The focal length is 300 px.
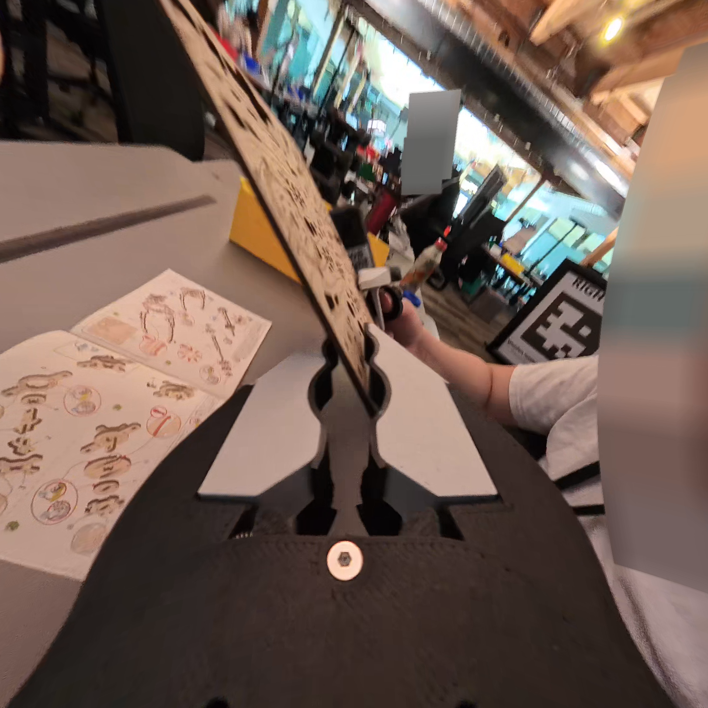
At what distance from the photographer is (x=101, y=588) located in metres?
0.051

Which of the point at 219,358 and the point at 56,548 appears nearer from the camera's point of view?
the point at 56,548

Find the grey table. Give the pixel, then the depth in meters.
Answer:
(96, 191), 0.407 meters

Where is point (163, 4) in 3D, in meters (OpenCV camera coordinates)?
(-0.056, -0.102, 0.087)

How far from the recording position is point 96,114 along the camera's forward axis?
82.50 inches

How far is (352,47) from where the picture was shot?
193.10 inches

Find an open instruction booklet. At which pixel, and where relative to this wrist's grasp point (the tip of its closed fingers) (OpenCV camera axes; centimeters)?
[115,383], offset (-18.1, 3.7, 7.4)

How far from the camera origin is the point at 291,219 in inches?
4.63

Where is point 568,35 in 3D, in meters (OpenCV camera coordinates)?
(2.799, -4.161, 3.877)

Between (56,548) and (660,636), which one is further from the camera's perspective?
(660,636)

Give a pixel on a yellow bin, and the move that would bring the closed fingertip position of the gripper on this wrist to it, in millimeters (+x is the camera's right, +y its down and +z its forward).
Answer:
(256, 237), offset (-164, -183, 351)

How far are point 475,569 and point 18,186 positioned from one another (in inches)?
21.36

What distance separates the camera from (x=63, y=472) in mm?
182

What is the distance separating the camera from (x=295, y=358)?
0.108 meters

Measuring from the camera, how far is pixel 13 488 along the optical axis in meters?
0.167

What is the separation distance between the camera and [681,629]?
0.770 feet

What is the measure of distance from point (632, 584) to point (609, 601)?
0.349m

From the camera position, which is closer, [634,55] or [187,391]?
[187,391]

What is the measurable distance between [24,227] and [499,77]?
20.562 feet

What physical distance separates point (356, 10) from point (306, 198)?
690.3 centimetres
